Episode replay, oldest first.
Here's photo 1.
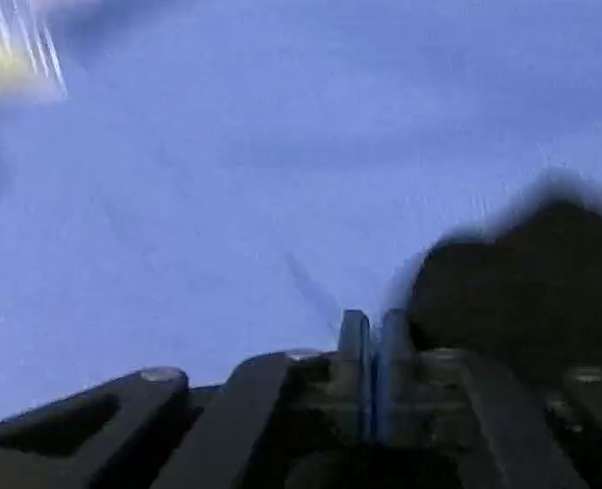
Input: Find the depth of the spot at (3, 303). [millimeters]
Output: 349 mm
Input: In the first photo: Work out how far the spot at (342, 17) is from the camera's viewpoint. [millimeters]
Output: 285 mm
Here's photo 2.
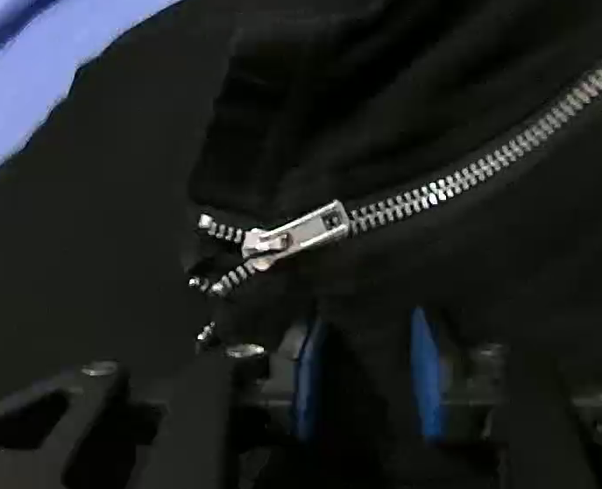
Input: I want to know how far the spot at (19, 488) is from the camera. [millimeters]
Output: 62 mm
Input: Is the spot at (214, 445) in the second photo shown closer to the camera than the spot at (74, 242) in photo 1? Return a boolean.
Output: true
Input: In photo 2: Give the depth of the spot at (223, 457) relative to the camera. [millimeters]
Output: 71 mm
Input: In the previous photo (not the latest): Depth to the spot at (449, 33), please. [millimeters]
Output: 249 mm
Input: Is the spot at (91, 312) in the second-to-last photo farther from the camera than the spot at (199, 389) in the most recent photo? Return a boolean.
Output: true
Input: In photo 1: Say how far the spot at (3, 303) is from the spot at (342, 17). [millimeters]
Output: 244 mm
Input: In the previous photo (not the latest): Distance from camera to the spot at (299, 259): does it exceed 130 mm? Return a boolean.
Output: true
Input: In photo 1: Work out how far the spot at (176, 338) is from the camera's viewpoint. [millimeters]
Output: 262 mm
